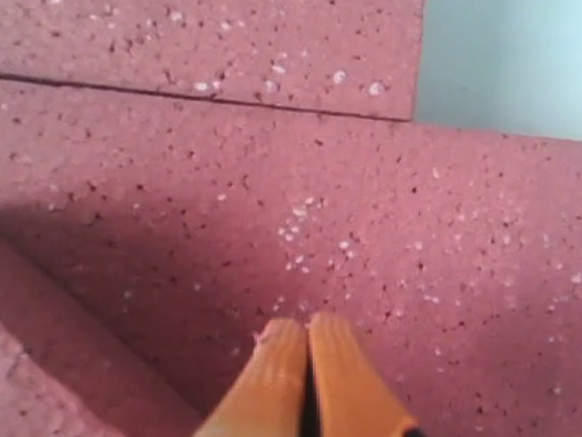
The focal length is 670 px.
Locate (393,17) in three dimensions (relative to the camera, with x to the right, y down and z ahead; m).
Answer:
(0.026, -0.051, 0.169)

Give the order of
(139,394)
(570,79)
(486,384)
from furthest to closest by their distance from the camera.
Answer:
(570,79) → (486,384) → (139,394)

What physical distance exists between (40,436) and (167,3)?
0.103 metres

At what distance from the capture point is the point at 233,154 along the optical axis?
0.553 ft

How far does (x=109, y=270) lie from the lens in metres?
0.166

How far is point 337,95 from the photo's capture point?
6.63 inches

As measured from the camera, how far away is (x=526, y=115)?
8.52 inches

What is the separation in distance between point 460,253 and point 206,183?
6.7cm

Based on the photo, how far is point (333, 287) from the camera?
0.170m

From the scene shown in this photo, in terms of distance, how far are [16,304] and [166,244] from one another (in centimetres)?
4.4

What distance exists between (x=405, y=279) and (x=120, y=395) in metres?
0.075

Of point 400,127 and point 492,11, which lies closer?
point 400,127

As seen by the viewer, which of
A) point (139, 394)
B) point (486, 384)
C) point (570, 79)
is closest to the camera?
point (139, 394)

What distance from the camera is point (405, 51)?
0.554ft

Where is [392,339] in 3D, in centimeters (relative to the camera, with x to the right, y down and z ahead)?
(2.6, 3.1, 17.1)

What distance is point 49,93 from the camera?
166 millimetres

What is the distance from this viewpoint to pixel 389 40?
0.169 m

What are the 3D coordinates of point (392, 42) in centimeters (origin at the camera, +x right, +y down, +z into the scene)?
(2.6, -4.5, 16.9)

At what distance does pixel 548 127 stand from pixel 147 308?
139 mm

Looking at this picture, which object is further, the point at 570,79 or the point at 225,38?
the point at 570,79

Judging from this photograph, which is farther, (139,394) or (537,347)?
(537,347)

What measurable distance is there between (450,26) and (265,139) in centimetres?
8.6

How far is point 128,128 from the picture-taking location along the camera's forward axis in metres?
0.167
